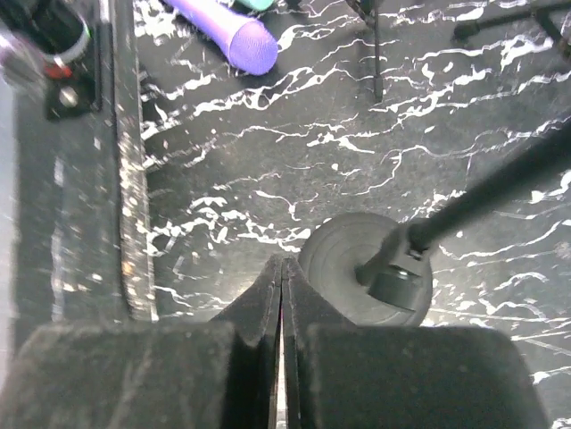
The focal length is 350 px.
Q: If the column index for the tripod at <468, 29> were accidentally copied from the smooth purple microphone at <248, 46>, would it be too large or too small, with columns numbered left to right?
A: Too small
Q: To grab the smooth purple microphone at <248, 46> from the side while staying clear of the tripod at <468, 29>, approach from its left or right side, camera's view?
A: Left
